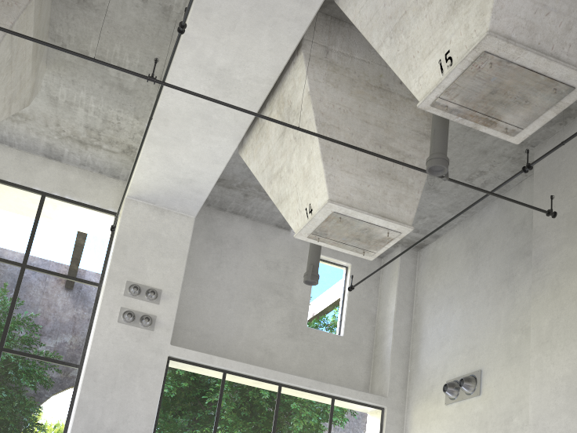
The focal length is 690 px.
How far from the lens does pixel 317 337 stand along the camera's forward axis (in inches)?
574

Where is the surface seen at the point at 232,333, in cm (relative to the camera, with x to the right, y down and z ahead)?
(-114, 238, 1388)

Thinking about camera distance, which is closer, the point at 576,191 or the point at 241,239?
the point at 576,191

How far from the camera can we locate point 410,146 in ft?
31.2

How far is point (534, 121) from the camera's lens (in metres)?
7.11

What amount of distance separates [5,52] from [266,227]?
7.70 m

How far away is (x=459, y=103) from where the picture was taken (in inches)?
276

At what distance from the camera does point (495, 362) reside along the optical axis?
11.6m

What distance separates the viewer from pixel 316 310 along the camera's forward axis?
4044 cm

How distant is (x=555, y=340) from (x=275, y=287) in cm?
637

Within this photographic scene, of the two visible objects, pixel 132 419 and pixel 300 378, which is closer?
pixel 132 419

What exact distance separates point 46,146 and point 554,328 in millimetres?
9740

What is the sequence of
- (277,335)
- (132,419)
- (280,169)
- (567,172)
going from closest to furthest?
(280,169) < (567,172) < (132,419) < (277,335)

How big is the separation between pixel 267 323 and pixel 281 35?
674cm

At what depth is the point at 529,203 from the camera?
1225 cm

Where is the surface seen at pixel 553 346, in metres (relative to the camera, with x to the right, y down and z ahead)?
(3.73, 1.82, 9.75)

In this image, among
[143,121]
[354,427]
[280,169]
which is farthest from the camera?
[354,427]

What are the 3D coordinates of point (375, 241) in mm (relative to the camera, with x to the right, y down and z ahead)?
(1163, 339, 9352)

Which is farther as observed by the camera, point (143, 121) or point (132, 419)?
point (143, 121)

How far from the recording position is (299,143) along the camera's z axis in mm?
9506

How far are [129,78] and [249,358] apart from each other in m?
5.83

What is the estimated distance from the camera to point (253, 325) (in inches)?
557

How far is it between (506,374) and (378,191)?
4351 mm
